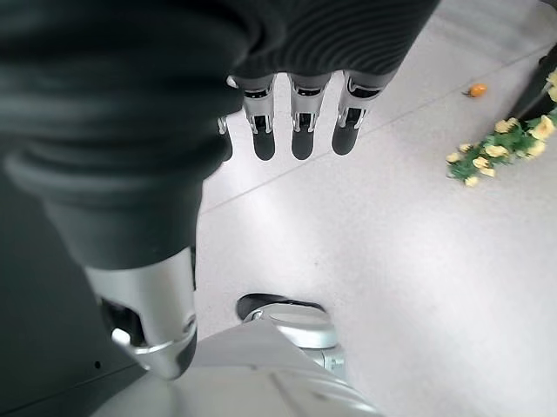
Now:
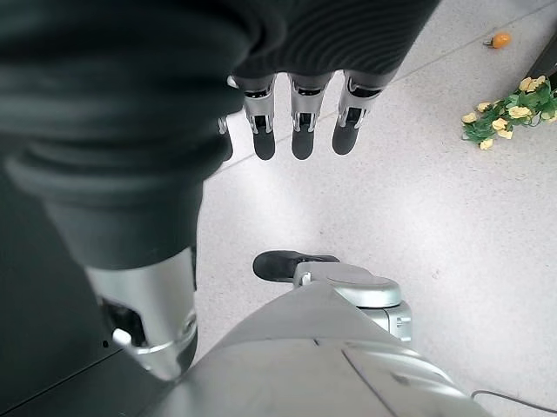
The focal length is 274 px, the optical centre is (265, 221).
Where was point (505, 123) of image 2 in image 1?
[485, 162]
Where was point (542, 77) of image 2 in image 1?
[512, 119]
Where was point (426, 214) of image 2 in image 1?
[418, 247]
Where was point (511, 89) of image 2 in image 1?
[489, 132]
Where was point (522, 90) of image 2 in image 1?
[497, 131]
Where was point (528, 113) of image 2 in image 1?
[504, 151]
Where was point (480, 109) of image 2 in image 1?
[462, 149]
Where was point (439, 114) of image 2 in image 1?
[425, 154]
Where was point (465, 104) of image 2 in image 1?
[448, 146]
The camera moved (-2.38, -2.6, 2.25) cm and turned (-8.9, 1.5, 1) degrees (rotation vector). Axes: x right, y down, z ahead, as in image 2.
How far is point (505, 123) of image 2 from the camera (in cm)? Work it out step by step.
In image 1: (485, 162)
Lens distortion: small
With the camera's turn undone = (485, 162) rotated by (8.9, -1.5, -1) degrees = (482, 113)
Disparity in x = 482 - 505 = -23 px
Pixels from centre = 482 - 265 = 217 px
Depth = (focal length * move right - pixels from centre * move ahead) / disparity = (274 * (-2.38) - 217 * 2.25) / (-23) = (-652.12 - 488.25) / (-23) = -1140.37 / (-23) = 49.6 cm
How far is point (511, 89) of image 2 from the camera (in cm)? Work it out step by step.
In image 1: (489, 132)
Lens distortion: small
With the camera's turn undone = (489, 132) rotated by (8.9, -1.5, -1) degrees = (490, 80)
Disparity in x = 490 - 511 = -21 px
Pixels from centre = 490 - 265 = 225 px
Depth = (focal length * move right - pixels from centre * move ahead) / disparity = (274 * (-2.38) - 225 * 2.25) / (-21) = (-652.12 - 506.25) / (-21) = -1158.37 / (-21) = 55.2 cm
